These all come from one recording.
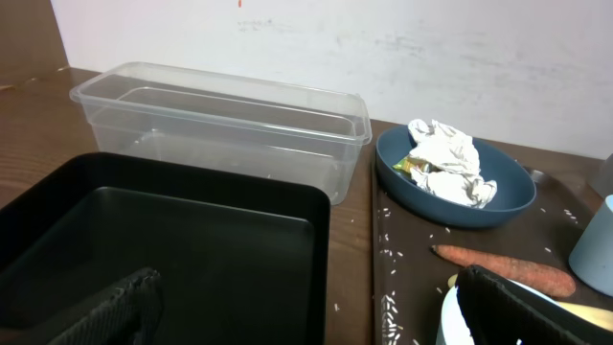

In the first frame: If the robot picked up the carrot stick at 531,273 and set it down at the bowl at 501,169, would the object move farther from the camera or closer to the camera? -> Farther
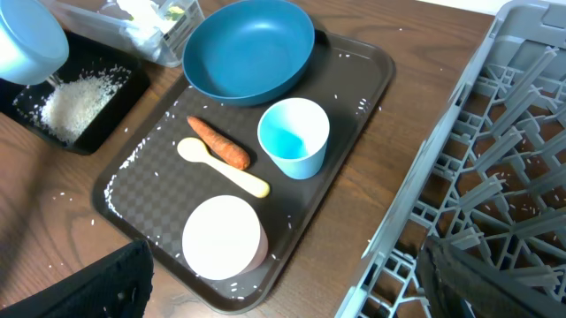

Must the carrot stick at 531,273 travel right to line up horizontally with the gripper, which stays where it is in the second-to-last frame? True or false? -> False
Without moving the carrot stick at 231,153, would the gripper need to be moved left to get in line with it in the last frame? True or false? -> True
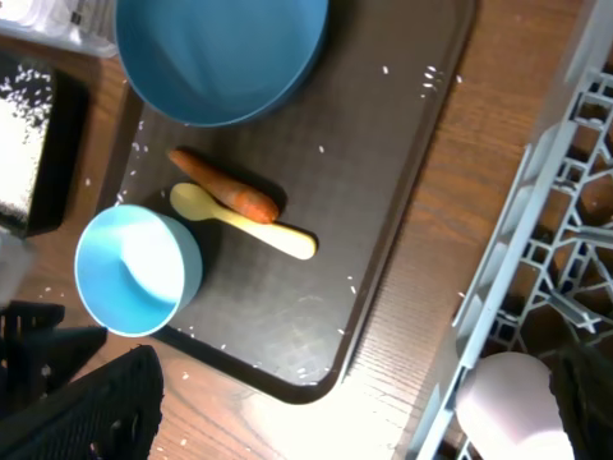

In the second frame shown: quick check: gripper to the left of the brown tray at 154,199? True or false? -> False
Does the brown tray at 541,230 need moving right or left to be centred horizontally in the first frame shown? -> Left
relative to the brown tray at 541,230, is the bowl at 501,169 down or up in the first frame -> Up
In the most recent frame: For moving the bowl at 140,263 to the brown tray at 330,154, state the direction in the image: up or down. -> Up
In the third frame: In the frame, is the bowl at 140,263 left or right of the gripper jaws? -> Left
